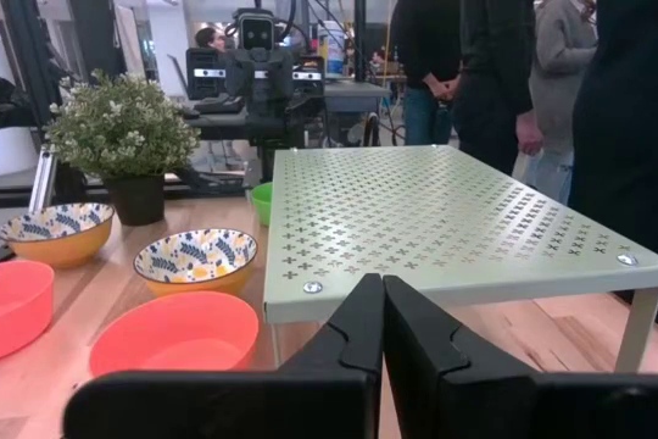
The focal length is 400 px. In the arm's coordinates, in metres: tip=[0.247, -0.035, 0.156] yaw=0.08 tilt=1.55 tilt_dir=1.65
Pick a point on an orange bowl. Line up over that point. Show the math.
Orange bowl: pixel (189, 331)
Going straight down, the gripper lands at: (375, 413)
Gap right in the image ≈ -0.143 m
Gap up in the image ≈ 0.194 m
Image right, in the arm's axes = (cos(yaw), sin(yaw)) = (cos(0.08), sin(0.08)) = (0.997, 0.080)
Image up, in the arm's axes = (-sin(yaw), cos(yaw)) = (-0.080, 0.997)
Move = gap right × image right + gap up × image up = -0.143 × (0.997, 0.080) + 0.194 × (-0.080, 0.997) = (-0.158, 0.182) m
New position = tip + move = (0.247, -0.035) + (-0.158, 0.182) = (0.089, 0.147) m
Distance to move = √((-0.158)² + 0.182²) = 0.241 m
Lined up to begin with (within 0.02 m)? 0.241 ≥ 0.02, so no
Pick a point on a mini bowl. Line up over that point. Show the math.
Mini bowl: pixel (194, 261)
Going straight down, the gripper lands at: (375, 413)
Gap right in the image ≈ -0.177 m
Gap up in the image ≈ 0.309 m
Image right, in the arm's axes = (cos(yaw), sin(yaw)) = (cos(0.08), sin(0.08)) = (0.997, 0.080)
Image up, in the arm's axes = (-sin(yaw), cos(yaw)) = (-0.080, 0.997)
Move = gap right × image right + gap up × image up = -0.177 × (0.997, 0.080) + 0.309 × (-0.080, 0.997) = (-0.201, 0.294) m
New position = tip + move = (0.247, -0.035) + (-0.201, 0.294) = (0.046, 0.259) m
Distance to move = √((-0.201)² + 0.294²) = 0.356 m
Lined up to begin with (within 0.02 m)? 0.356 ≥ 0.02, so no
